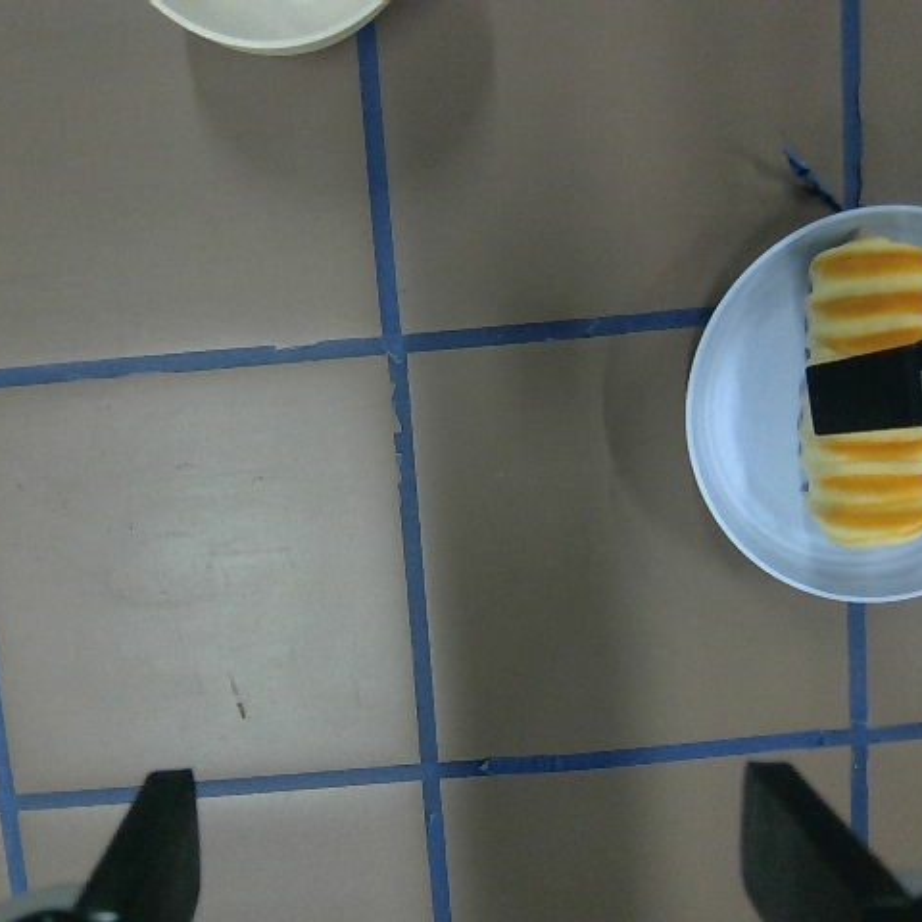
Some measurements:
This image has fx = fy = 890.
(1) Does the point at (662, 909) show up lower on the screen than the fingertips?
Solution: Yes.
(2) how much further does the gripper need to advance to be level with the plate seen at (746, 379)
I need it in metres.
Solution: 0.321 m.
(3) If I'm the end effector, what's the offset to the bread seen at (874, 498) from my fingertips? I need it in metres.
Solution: 0.222 m right, 0.009 m up and 0.283 m forward in the gripper frame.
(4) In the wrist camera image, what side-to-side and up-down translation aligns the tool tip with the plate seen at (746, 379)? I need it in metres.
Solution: Jog 0.170 m right and 0.067 m up.
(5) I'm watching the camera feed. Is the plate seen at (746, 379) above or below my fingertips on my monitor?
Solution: The plate seen at (746, 379) appears above the fingertips in the picture.
